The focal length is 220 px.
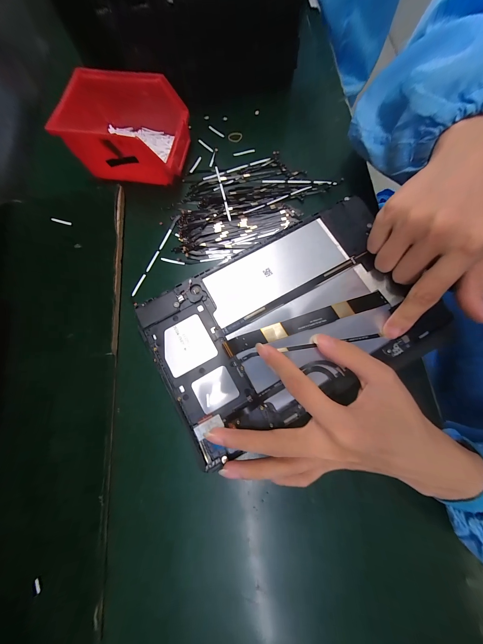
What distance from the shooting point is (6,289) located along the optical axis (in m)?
0.52

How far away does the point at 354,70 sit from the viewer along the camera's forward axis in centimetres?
58.4

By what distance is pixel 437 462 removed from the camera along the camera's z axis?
0.15 meters

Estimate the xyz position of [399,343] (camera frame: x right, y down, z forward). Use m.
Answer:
(0.133, 0.018, 0.182)

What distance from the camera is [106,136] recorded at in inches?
9.80

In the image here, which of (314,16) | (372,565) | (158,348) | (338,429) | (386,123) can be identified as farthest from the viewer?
(314,16)

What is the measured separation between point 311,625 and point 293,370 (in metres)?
0.39

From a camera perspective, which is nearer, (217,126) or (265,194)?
(265,194)

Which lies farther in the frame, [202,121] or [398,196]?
[202,121]

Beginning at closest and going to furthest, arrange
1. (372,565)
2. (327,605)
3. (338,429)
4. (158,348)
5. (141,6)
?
1. (338,429)
2. (158,348)
3. (141,6)
4. (327,605)
5. (372,565)

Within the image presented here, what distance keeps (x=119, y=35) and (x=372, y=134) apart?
1.076 feet

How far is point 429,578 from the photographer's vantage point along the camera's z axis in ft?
1.09

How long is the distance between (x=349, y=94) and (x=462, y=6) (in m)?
0.59

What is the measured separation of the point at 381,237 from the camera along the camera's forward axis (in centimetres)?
17.6

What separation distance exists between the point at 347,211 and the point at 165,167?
0.23 m

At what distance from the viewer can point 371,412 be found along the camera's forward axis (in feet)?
0.49

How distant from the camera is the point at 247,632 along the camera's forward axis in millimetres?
268

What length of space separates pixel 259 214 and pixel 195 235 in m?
0.09

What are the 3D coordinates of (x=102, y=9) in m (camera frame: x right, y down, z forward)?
(-0.157, -0.353, 0.244)

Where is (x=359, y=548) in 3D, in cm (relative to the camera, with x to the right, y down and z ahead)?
(20.5, 39.4, 37.6)

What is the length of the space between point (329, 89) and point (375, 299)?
0.39m

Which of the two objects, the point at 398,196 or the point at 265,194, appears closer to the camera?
the point at 398,196

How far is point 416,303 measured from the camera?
16.3cm
